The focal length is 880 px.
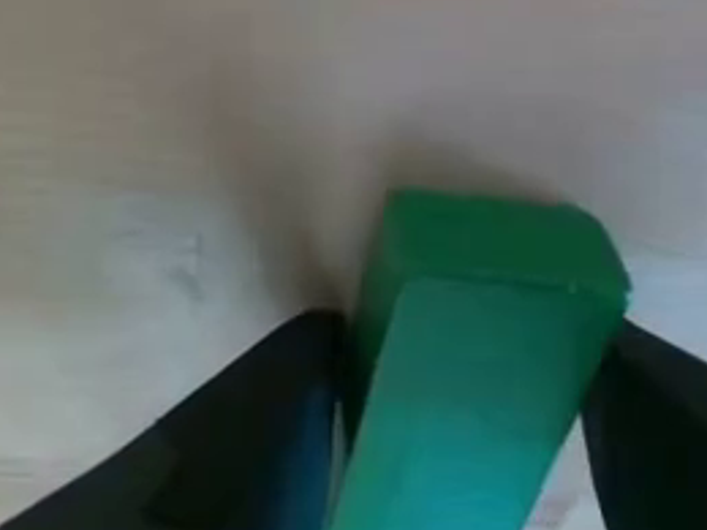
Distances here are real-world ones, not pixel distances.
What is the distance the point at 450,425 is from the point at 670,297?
0.035 m

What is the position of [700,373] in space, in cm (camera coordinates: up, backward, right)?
(-1.0, -8.3, 3.3)

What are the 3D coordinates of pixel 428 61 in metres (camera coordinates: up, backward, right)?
(0.021, -0.089, 0.008)

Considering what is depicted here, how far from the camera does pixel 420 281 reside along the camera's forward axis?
3.41 inches

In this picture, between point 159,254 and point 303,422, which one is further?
point 159,254

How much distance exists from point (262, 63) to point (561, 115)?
33 millimetres

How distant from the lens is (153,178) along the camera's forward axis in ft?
0.314

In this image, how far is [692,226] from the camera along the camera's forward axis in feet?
0.340

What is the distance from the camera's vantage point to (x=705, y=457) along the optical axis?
72mm

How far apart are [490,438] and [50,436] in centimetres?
6.0

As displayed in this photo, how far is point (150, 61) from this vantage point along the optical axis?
87 millimetres

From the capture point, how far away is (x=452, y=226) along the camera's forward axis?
3.69 inches

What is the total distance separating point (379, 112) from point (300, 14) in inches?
0.55

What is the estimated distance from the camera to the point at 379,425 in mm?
97

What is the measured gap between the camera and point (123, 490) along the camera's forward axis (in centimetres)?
6.4

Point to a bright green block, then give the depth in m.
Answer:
[471,390], 0.095 m
